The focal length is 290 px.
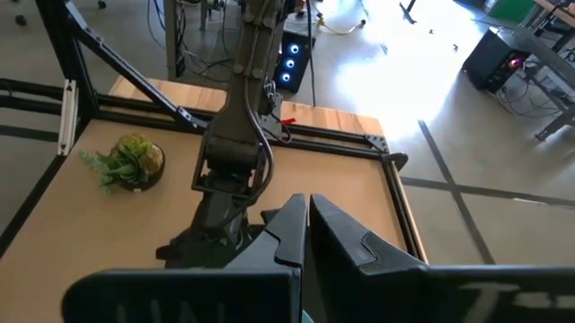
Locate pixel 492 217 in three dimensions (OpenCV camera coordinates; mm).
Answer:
(1455, 401, 2002)

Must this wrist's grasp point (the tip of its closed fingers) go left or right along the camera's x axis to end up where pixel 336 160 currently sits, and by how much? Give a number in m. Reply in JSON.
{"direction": "right", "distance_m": 0.123}

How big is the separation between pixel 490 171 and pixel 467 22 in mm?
3374

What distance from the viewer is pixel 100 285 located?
0.111ft

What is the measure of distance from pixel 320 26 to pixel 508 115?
234.4 centimetres

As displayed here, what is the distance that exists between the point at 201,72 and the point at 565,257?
2826mm

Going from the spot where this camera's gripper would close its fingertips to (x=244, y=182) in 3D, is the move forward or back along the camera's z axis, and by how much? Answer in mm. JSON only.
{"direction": "forward", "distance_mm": 270}

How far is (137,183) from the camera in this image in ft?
1.713

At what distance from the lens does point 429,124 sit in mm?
2629

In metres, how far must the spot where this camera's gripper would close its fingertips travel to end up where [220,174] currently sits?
0.282

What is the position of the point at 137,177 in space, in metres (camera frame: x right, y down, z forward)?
(-0.259, 0.030, 0.508)

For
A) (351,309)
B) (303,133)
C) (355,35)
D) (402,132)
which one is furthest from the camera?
(355,35)

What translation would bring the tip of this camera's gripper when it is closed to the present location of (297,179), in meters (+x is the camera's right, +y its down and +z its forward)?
(0.019, 0.027, 0.574)

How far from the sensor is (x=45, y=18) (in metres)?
0.500

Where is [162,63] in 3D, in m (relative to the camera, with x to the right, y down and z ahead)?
(-0.942, -0.746, 2.205)

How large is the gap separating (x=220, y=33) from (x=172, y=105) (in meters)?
2.271

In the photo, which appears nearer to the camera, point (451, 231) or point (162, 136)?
point (162, 136)

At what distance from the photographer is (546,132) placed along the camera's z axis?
282.2 cm

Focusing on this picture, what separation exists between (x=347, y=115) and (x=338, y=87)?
1934 millimetres

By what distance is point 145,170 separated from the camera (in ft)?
1.674

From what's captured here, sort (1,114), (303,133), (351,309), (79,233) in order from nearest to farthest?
(351,309) → (79,233) → (303,133) → (1,114)

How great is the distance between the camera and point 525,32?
126.46 inches

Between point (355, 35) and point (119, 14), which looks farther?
point (355, 35)

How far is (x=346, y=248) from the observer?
64 mm

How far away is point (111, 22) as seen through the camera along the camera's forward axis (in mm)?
2442

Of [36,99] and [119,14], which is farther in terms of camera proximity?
[119,14]

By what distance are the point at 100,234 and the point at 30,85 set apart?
0.436 meters
